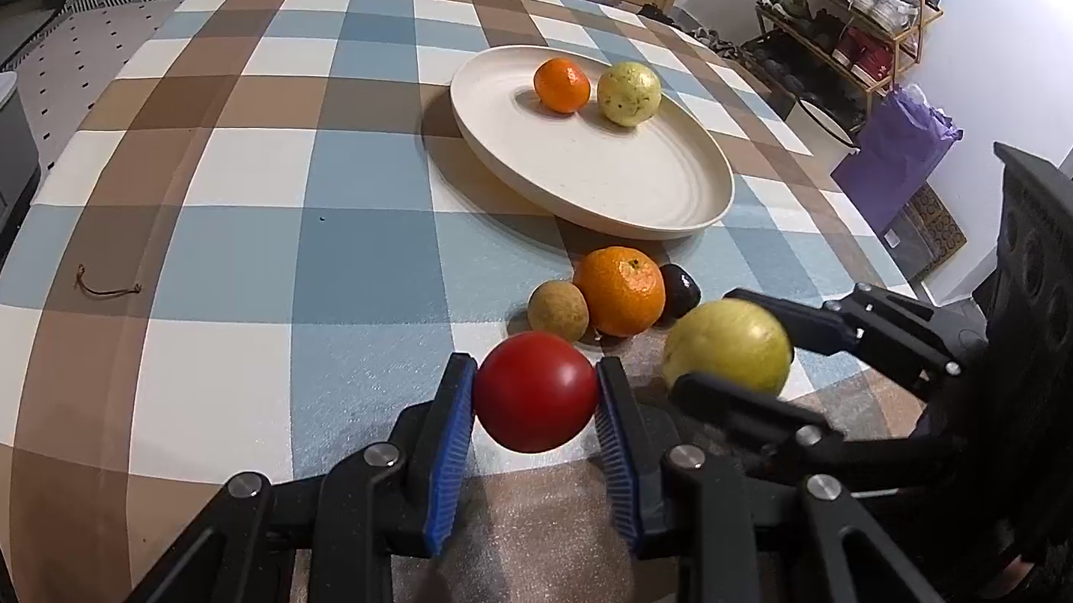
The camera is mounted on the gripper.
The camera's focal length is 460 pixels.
the red tomato real width:
2.9cm
Euclidean the plate at (654,179)–the shoe rack at (907,45):
186.3cm
estimated depth of the shoe rack:
127.4cm
